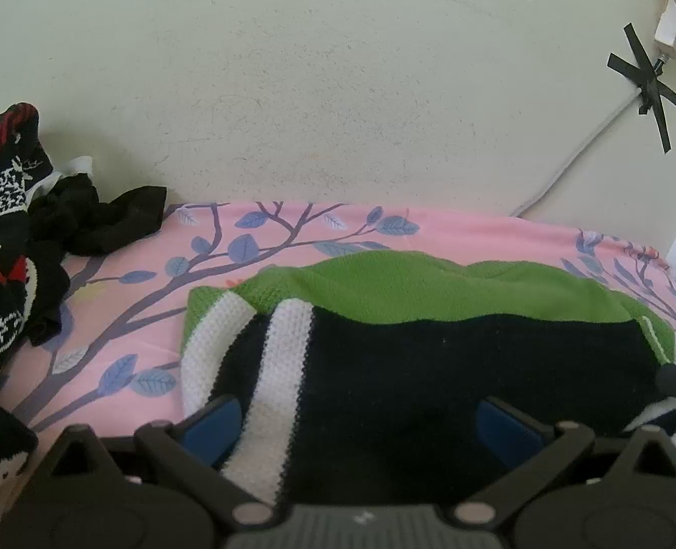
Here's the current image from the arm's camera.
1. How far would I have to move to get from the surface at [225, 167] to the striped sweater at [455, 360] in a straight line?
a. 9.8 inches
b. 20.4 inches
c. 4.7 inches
a.
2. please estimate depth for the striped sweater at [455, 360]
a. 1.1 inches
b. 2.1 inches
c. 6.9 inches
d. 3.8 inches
c.
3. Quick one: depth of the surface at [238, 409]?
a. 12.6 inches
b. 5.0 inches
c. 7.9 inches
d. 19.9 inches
b.
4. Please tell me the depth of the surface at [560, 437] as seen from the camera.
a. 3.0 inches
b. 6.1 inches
a.
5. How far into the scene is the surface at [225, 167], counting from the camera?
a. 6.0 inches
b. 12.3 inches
b.
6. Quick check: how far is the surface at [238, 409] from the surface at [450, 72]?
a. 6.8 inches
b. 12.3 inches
b.
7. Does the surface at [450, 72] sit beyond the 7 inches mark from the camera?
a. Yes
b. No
a.
